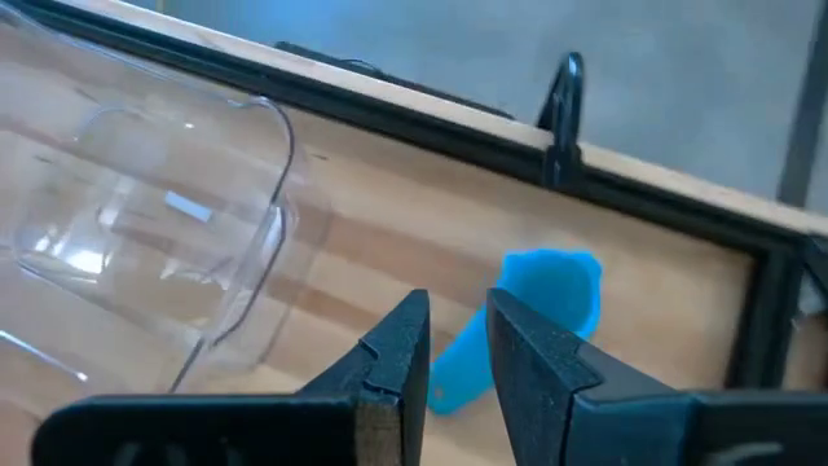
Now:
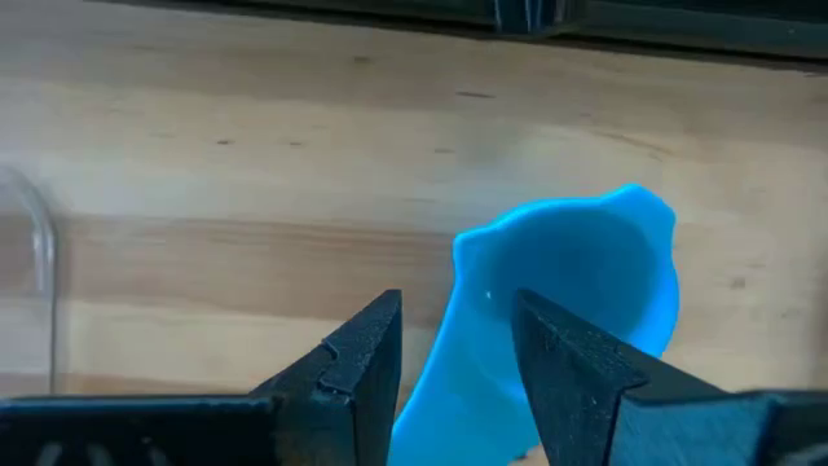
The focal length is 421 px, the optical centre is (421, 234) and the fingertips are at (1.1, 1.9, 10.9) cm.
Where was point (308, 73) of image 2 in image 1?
[460, 184]
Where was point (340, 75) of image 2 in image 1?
[473, 189]
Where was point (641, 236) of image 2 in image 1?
[588, 277]
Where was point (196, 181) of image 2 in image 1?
[396, 213]
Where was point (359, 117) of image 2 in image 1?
[476, 206]
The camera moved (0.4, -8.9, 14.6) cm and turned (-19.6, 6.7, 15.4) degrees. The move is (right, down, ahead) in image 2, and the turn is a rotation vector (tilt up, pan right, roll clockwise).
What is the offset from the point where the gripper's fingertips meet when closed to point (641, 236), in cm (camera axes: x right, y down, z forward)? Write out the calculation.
In image 1: (588, 277)
Lens distortion: small
Without the rotation = (588, 277) rotated by (19.6, -6.7, -15.4) degrees = (525, 93)
Disparity in y = 93 - 236 = -143 px
Pixels from centre = 93 - 234 = -141 px
Depth = (focal length × move down - pixels from centre × move ahead) / disparity = (421 × (-8.9) - (-141) × 14.6) / (-143) = (-3746.9 - (-2058.6)) / (-143) = -1688.3 / (-143) = 11.8 cm
Right of the camera = (x - centre x) × depth / focal length = (641 - 421) × 11.8 / 421 = 6.2 cm
Down from the camera = (y - centre y) × depth / focal length = (236 - 234) × 11.8 / 421 = 0.1 cm
From the fingertips = (right, down, depth) - fingertips = (6.2, 0.1, 11.8) - (1.1, 1.9, 10.9) = (5.1, -1.8, 0.9) cm
Between the fingers? no
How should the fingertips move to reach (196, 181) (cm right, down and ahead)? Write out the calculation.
In image 1: (396, 213)
Lens distortion: small
Without the rotation = (396, 213) rotated by (19.6, -6.7, -15.4) degrees = (316, 76)
Disparity in x = 316 - 196 = 120 px
Pixels from centre = 316 - 421 = -105 px
Depth = (focal length × move right - pixels from centre × move ahead) / disparity = (421 × 0.4 - (-105) × 14.6) / 120 = (168.4 - (-1533)) / 120 = 1701.4 / 120 = 14.2 cm
Right of the camera = (x - centre x) × depth / focal length = (196 - 421) × 14.2 / 421 = -7.6 cm
Down from the camera = (y - centre y) × depth / focal length = (181 - 234) × 14.2 / 421 = -1.8 cm
From the fingertips = (right, down, depth) - fingertips = (-7.6, -1.8, 14.2) - (1.1, 1.9, 10.9) = (-8.7, -3.7, 3.3) cm
Between the fingers? no
